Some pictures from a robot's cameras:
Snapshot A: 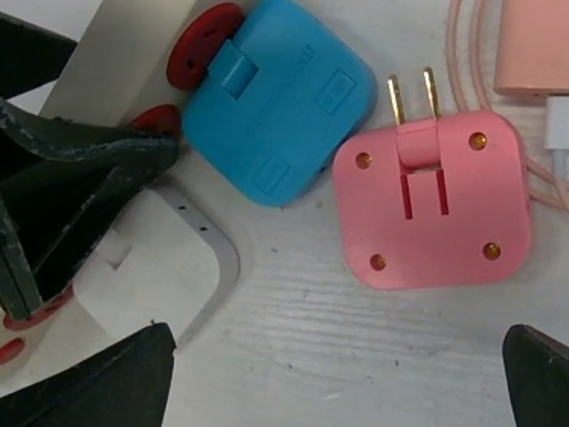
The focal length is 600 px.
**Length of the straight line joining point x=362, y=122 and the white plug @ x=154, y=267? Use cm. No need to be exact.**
10 cm

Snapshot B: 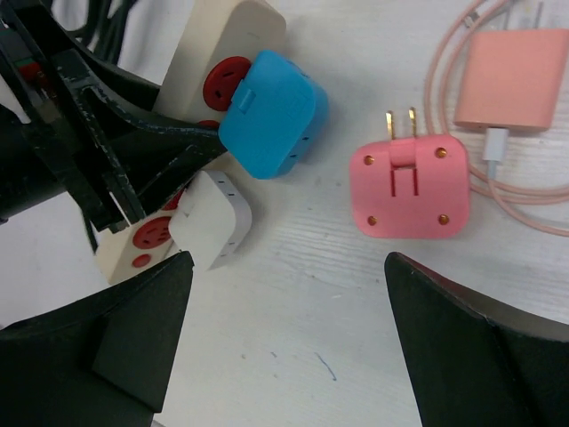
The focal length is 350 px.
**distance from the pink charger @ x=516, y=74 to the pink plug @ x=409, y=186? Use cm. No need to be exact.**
7 cm

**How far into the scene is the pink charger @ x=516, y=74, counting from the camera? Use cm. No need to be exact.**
16 cm

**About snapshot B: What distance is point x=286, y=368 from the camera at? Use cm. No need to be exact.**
27 cm

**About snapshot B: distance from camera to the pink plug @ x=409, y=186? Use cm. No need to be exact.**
20 cm

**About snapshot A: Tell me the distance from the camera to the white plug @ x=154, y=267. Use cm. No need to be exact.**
25 cm

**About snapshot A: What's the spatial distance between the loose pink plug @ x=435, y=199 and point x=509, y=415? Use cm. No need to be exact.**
9 cm

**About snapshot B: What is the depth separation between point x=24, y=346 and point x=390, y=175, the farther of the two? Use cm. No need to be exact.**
14 cm

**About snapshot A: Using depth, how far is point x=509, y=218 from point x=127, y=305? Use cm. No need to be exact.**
16 cm

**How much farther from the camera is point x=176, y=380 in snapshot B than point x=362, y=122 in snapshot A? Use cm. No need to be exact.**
12 cm

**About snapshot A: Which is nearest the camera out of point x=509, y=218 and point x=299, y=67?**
Point x=509, y=218

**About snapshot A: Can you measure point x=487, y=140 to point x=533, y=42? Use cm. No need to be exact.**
3 cm

